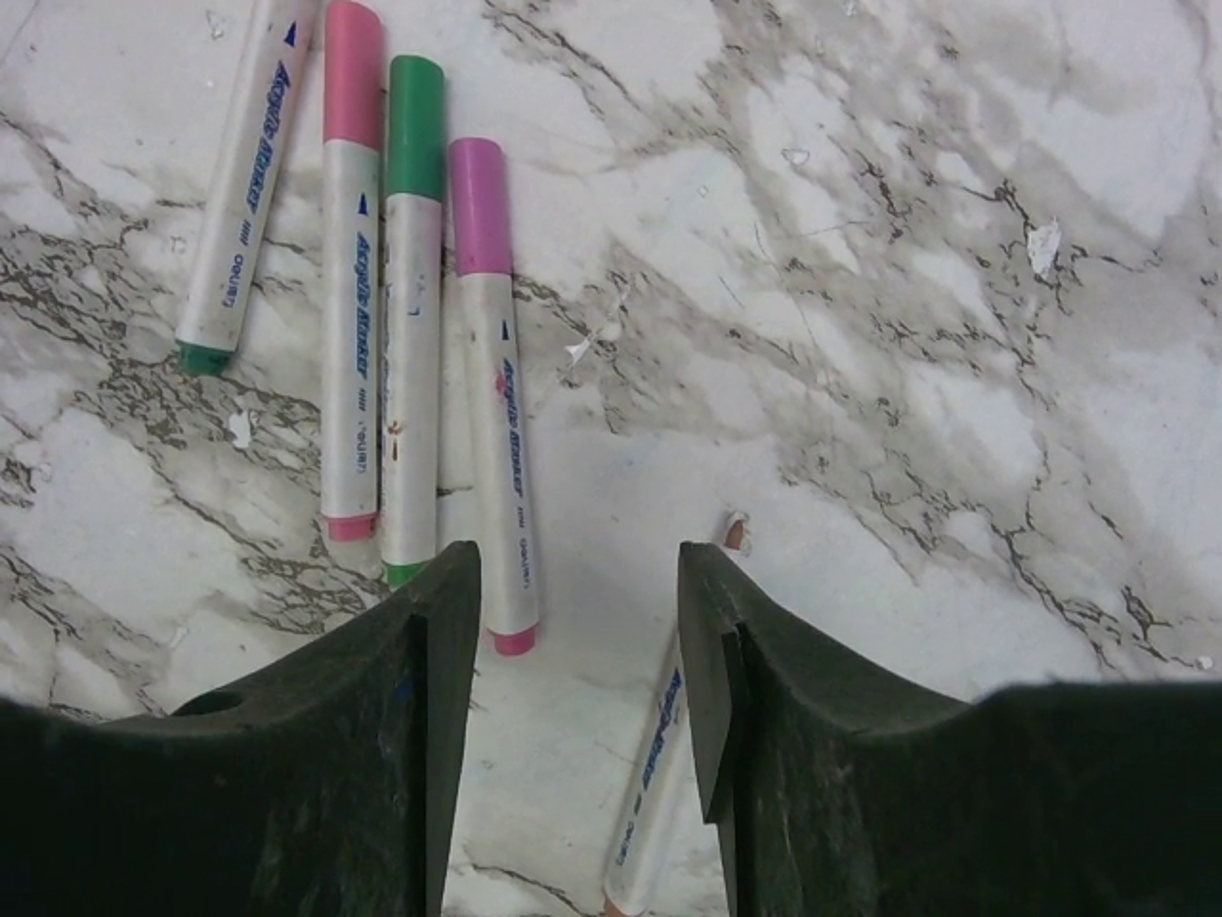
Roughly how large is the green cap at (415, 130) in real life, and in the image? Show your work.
Physical size ~ 3.0 cm
Edge pixels: (415, 56), (415, 193)
Size in the image = 193 - 56 = 137 px
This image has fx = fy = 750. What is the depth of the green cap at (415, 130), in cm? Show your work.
Depth = focal length * physical size / size in the image = 750 * 3.0 / 137 = 16.4 cm
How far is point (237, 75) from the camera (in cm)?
16.7
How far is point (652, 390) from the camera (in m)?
0.188
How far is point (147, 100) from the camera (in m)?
0.175
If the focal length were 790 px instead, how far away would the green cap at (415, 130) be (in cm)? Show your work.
Depth = focal length * physical size / size in the image = 790 * 3.0 / 137 = 17.3 cm
